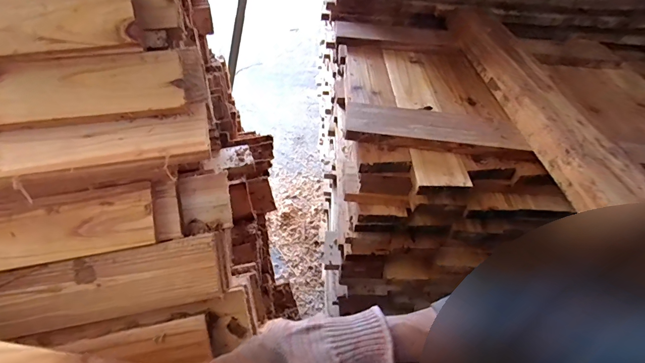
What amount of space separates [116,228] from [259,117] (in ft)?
7.007

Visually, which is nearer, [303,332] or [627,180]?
[303,332]

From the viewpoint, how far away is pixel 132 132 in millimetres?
393

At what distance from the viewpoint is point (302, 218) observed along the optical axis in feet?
5.745

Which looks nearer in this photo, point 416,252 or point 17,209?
point 17,209

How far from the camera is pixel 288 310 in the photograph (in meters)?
0.753

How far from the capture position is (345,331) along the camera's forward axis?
318mm

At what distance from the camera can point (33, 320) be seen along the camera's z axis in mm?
394

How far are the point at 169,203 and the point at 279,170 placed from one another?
5.212 feet

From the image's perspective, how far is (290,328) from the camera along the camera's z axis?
0.319 meters

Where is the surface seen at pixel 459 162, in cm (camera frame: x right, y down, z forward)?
(18.8, -2.6, 50.8)

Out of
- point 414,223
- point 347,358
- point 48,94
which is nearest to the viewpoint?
point 347,358

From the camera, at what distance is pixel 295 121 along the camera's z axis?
7.810ft

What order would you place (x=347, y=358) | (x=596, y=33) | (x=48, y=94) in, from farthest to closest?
1. (x=596, y=33)
2. (x=48, y=94)
3. (x=347, y=358)

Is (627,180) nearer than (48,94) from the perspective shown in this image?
No

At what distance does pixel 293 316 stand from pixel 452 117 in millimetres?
489

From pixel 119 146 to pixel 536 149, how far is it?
51.8 centimetres

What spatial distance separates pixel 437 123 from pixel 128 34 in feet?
1.351

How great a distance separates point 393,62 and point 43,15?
1.822 feet

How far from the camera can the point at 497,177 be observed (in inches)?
20.42

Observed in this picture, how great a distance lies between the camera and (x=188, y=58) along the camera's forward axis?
0.436m

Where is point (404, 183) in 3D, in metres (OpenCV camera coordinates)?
(0.114, 0.003, 0.519)

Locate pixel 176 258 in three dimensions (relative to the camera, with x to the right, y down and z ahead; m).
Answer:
(-0.164, 0.086, 0.407)
